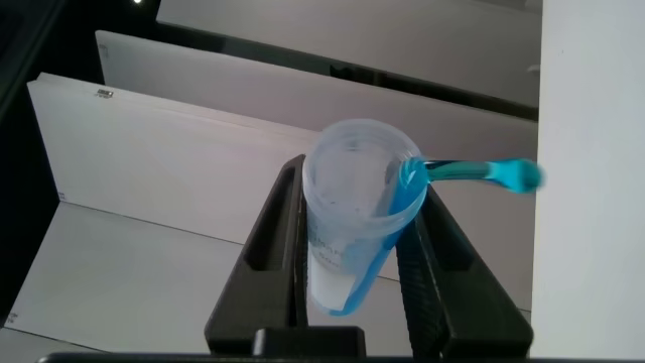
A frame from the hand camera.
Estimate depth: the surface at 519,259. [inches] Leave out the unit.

36.6

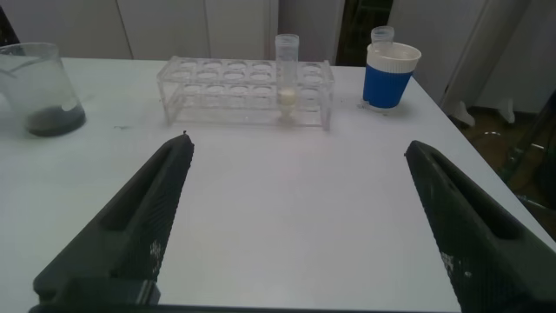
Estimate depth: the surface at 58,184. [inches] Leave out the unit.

12.5

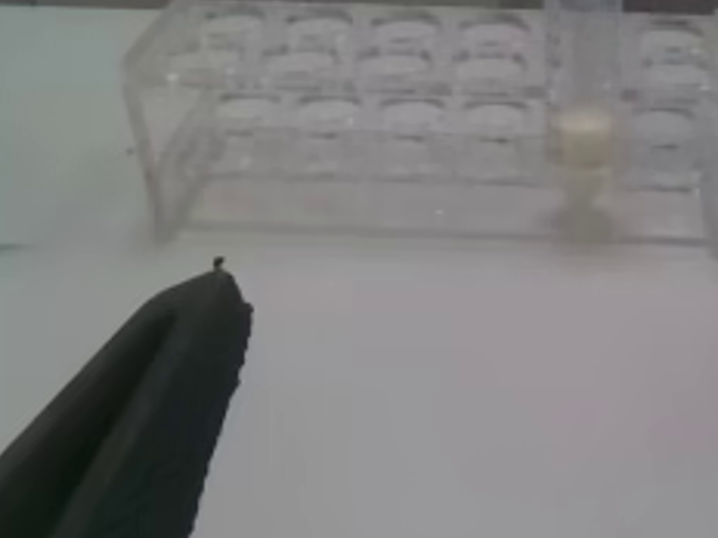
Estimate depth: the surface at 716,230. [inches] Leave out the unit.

15.5

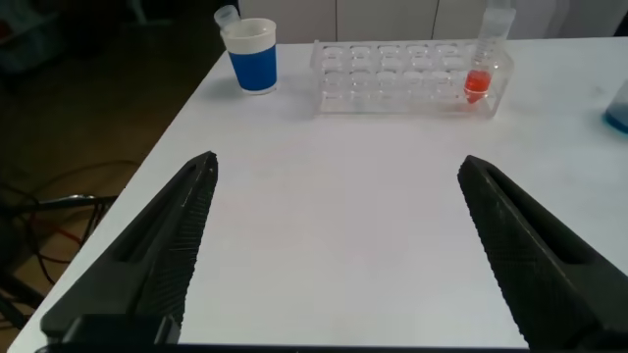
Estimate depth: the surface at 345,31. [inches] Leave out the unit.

53.9

